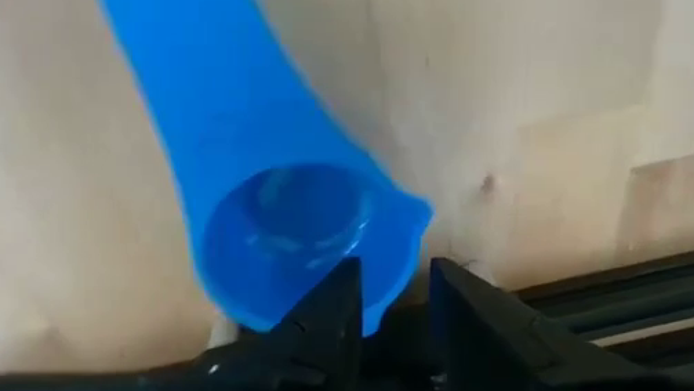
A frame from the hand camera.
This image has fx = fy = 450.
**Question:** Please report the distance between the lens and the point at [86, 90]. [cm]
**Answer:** 13.1

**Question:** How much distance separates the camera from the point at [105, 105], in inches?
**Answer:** 5.3

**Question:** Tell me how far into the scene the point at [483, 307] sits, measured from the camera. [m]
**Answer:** 0.076

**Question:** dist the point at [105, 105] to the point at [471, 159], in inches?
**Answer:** 4.7

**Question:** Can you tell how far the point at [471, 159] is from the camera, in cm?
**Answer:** 16.1

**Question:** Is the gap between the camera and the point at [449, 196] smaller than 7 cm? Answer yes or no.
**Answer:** no

